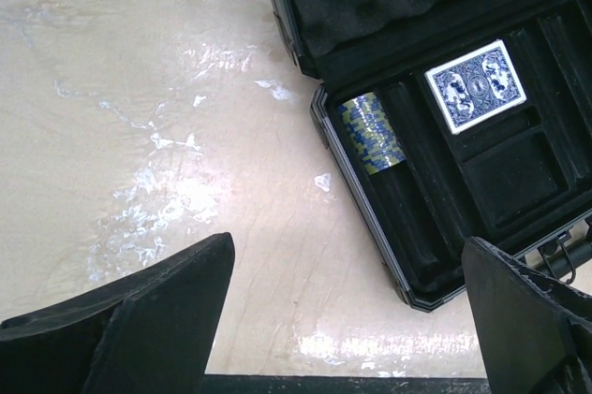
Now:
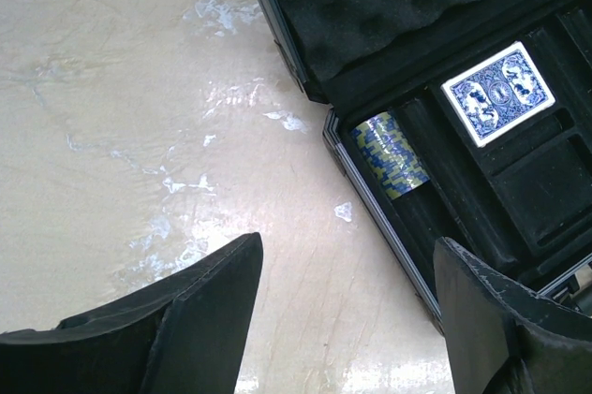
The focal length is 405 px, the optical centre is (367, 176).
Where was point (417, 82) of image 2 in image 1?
[403, 68]
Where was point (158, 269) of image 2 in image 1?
[141, 219]
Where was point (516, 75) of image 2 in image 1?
[494, 71]
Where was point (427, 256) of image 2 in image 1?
[397, 232]
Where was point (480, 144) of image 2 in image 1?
[454, 131]
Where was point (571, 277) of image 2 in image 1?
[521, 258]
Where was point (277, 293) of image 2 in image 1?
[254, 252]
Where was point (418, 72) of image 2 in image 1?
[405, 58]
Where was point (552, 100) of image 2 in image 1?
[523, 98]
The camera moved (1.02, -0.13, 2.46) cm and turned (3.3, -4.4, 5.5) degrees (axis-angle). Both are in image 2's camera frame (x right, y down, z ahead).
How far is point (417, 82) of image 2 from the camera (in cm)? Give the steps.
Match in image 1: (403, 68)
Lens distortion: small
Corrected for the turn = (403, 68) rotated by (-3.3, 4.4, -5.5) degrees = (424, 87)
Shift in x = 424 - 417 = 7 px, too small to triangulate
Depth by eye: about 34.2 cm
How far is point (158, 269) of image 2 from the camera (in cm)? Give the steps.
Match in image 1: (141, 219)
Lens distortion: small
Corrected for the turn = (141, 219) rotated by (-3.3, 4.4, -5.5) degrees = (184, 260)
Shift in x = 184 - 158 = 26 px
Pixels from centre = 184 - 367 = -183 px
Depth = (focal length * move right - pixels from centre * move ahead) / shift = (405 * 1.02 - (-183) * 2.46) / 26 = (413.1 - (-450.18)) / 26 = 863.28 / 26 = 33.2 cm
